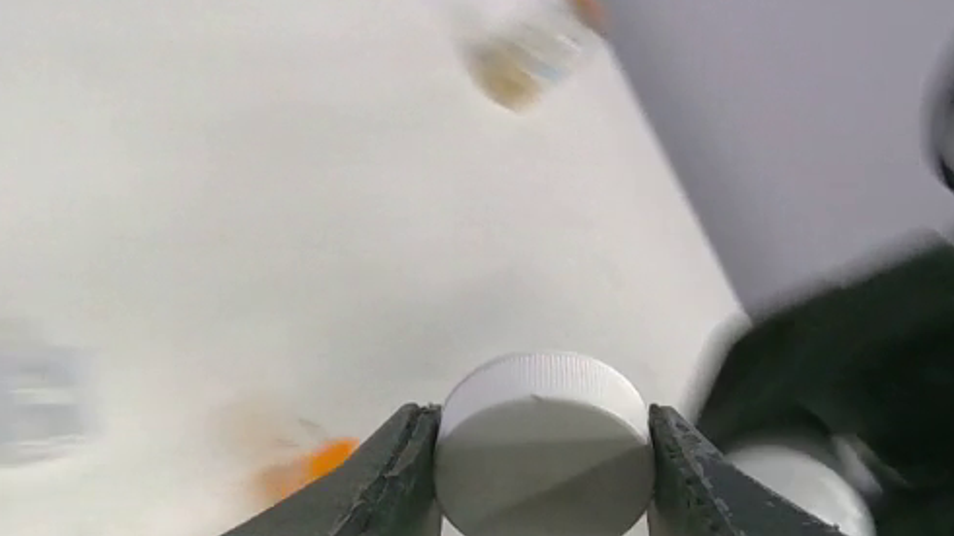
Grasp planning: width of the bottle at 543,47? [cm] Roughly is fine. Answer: Looks like 5 centimetres.
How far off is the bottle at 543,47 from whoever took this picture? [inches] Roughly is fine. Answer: The bottle at 543,47 sits about 22 inches away.
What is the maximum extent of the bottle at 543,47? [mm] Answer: That's around 105 millimetres.
